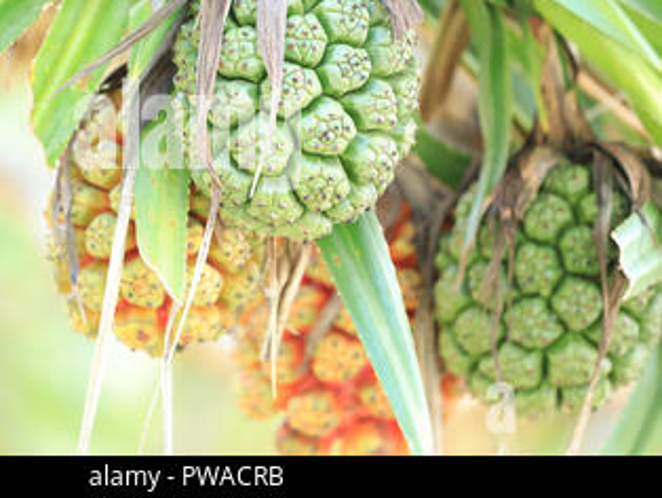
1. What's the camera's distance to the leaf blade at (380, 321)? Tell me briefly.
The distance from the camera to the leaf blade at (380, 321) is 1.24 m.
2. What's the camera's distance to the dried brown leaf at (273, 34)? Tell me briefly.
The distance from the camera to the dried brown leaf at (273, 34) is 1.13 m.
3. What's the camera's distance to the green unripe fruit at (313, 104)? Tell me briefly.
The distance from the camera to the green unripe fruit at (313, 104) is 1.15 m.
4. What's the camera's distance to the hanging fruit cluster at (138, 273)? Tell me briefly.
The distance from the camera to the hanging fruit cluster at (138, 273) is 1.31 m.
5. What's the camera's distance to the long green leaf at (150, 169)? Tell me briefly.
The distance from the camera to the long green leaf at (150, 169) is 1.22 m.
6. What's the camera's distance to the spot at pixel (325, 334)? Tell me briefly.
The distance from the camera to the spot at pixel (325, 334) is 1.55 m.
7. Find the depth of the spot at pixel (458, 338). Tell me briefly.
The range from the camera to the spot at pixel (458, 338) is 1.51 m.
